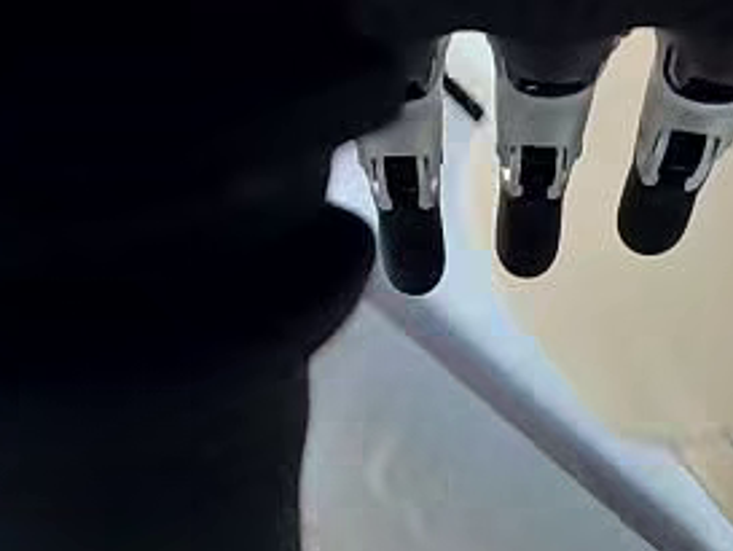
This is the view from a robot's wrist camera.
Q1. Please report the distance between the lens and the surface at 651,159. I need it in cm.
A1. 13.4 centimeters

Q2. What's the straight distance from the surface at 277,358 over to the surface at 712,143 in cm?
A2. 9.8 centimeters

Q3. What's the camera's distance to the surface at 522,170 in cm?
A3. 14.1 centimeters

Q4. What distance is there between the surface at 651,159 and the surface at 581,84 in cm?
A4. 2.5 centimeters

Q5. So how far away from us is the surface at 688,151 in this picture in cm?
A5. 12.7 centimeters

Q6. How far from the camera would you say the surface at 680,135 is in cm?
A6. 12.1 centimeters

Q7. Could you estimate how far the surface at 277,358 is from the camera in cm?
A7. 5.6 centimeters

